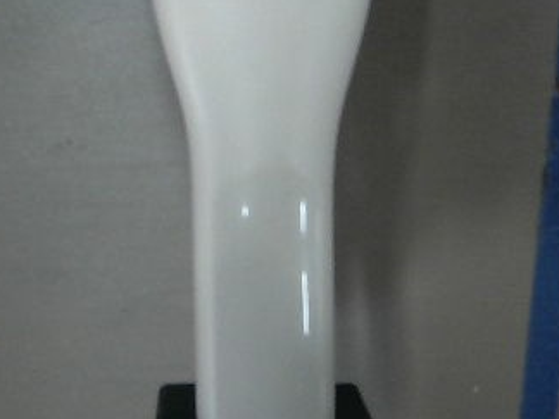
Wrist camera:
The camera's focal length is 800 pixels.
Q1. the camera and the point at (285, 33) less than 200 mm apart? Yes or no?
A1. yes

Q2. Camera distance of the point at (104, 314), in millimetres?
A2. 216 mm

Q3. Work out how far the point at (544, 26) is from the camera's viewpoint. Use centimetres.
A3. 17.7 cm

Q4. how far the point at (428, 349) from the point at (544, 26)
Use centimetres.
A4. 8.9 cm

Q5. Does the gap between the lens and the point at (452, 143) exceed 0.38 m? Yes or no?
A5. no

